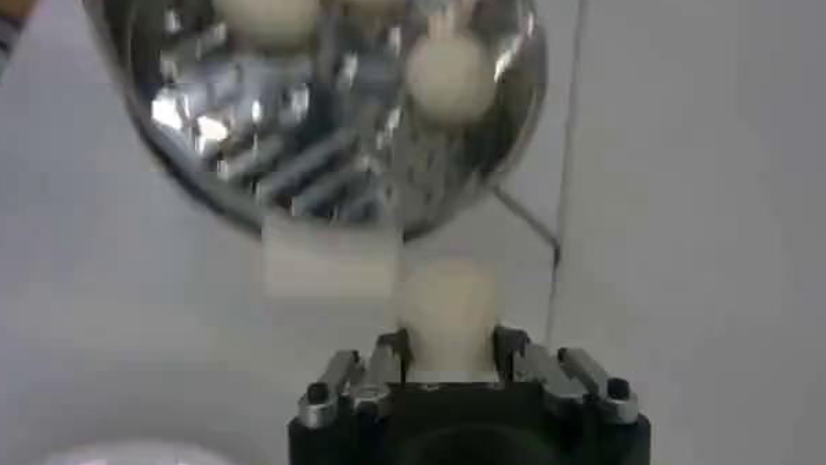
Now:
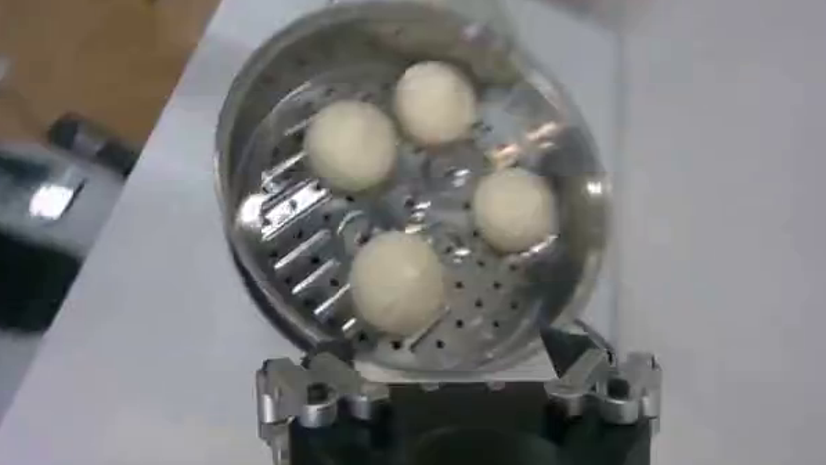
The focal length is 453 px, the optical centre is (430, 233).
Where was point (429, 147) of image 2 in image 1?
[358, 2]
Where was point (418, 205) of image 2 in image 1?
[345, 69]
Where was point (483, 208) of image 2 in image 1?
[416, 75]
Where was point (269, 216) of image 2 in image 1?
[170, 66]
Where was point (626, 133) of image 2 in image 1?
[586, 31]
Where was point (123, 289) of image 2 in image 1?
[19, 160]
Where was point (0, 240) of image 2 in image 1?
out of view
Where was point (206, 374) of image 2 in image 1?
[121, 253]
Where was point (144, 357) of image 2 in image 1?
[48, 234]
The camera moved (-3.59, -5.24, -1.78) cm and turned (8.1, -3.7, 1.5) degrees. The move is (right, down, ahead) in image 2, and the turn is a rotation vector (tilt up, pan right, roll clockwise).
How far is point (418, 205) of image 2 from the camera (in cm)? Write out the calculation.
Match in image 1: (345, 69)
Lens distortion: small
Without the rotation = (345, 69) rotated by (-8.1, 3.7, -1.5) degrees = (374, 141)
Disparity in y = 141 - 205 = -64 px
Pixels from centre = 141 - 233 = -92 px
Depth = (focal length × move down - pixels from centre × move ahead) / disparity = (453 × (-5.24) - (-92) × (-1.78)) / (-64) = (-2373.72 - 163.76) / (-64) = -2537.48 / (-64) = 39.6 cm
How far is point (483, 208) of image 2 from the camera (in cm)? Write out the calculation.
Match in image 1: (416, 75)
Lens distortion: small
Without the rotation = (416, 75) rotated by (-8.1, 3.7, -1.5) degrees = (442, 144)
Disparity in y = 144 - 208 = -64 px
Pixels from centre = 144 - 233 = -89 px
Depth = (focal length × move down - pixels from centre × move ahead) / disparity = (453 × (-5.24) - (-89) × (-1.78)) / (-64) = (-2373.72 - 158.42) / (-64) = -2532.14 / (-64) = 39.6 cm
